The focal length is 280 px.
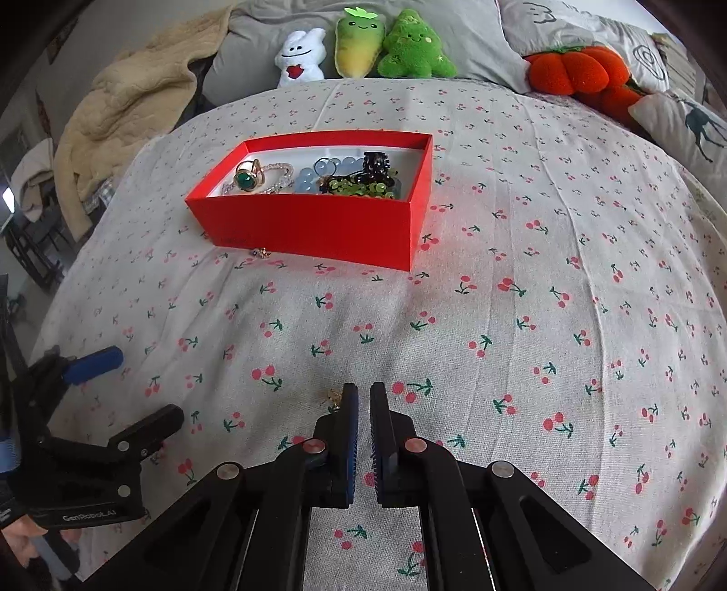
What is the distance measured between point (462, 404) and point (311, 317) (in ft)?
0.316

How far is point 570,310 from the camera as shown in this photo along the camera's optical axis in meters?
0.140

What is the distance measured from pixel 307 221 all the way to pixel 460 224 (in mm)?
112

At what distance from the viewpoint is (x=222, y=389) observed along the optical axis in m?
0.144

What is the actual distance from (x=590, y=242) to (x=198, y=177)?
442 millimetres

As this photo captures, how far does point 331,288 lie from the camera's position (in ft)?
0.559

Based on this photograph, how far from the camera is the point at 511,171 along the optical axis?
0.746 ft

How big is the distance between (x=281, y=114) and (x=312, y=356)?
0.402 m

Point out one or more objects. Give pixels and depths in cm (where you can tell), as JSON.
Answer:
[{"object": "tiny gold earring", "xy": [333, 398]}, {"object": "cherry cloth", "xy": [545, 318], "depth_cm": 13.9}, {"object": "red box", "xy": [318, 228], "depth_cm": 16.7}]

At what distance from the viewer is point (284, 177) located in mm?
189

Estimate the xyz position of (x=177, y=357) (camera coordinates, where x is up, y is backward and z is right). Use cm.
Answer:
(-2.5, -16.0, -12.9)

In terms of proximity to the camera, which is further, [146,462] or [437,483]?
[146,462]

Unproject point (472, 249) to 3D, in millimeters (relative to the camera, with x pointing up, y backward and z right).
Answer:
(48, -177, 73)

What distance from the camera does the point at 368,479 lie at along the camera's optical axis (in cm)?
11.1

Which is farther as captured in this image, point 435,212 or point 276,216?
point 435,212

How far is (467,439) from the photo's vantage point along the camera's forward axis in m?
0.114

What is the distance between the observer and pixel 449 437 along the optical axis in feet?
0.381
